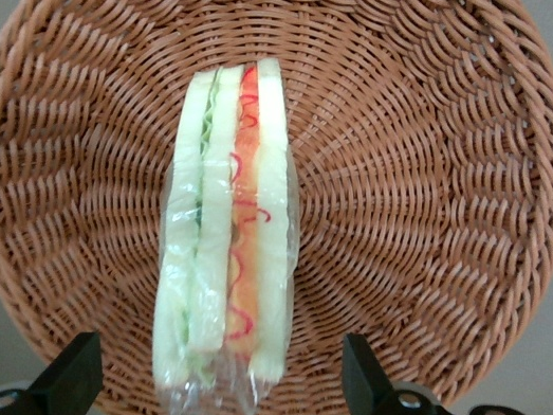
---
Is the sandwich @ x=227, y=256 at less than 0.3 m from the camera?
Yes.
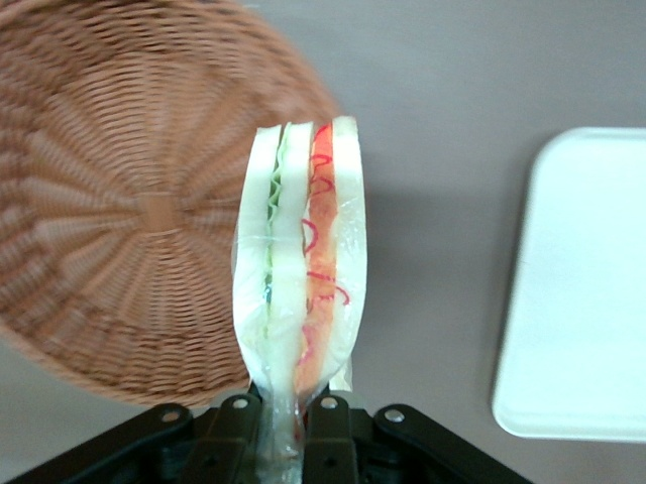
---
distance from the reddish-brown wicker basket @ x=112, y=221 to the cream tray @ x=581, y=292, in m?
0.377 m.
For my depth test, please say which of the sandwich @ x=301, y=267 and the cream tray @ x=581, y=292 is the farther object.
The cream tray.
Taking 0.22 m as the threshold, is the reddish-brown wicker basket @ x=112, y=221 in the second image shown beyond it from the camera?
Yes.
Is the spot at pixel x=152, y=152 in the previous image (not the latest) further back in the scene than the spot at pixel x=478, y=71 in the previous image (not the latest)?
Yes.
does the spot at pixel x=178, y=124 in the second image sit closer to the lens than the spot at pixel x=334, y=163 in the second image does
No.
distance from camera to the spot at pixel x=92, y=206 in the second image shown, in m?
0.297 m.
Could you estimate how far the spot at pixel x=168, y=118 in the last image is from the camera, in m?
0.275 m.
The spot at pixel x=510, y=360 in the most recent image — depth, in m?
0.335 m.
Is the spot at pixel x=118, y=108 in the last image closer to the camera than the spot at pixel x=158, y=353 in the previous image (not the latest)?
No.
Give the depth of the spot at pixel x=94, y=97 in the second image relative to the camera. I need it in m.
0.272 m.
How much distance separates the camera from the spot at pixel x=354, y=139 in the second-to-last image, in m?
0.228 m.
